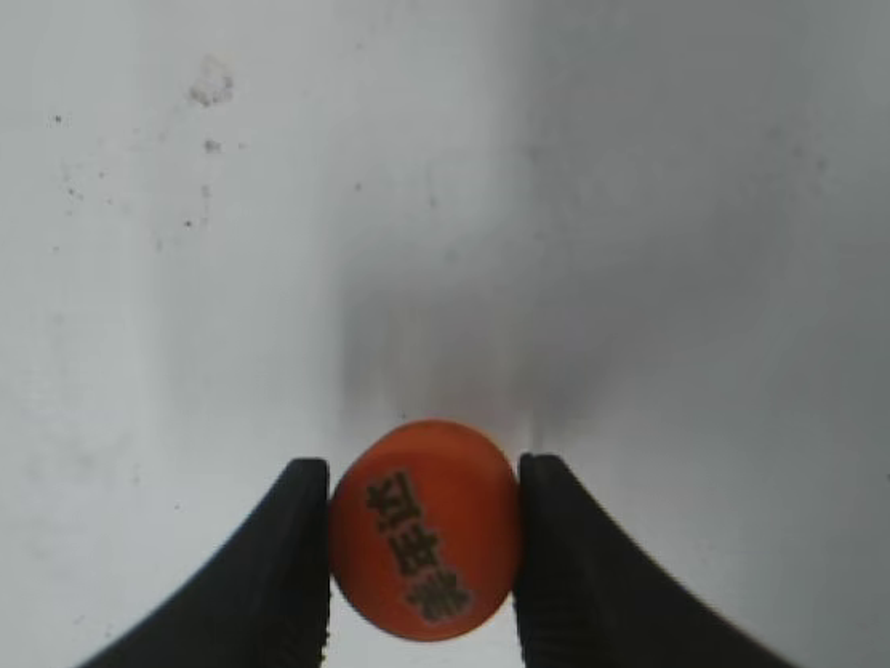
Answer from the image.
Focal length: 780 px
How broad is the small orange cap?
2.6 cm
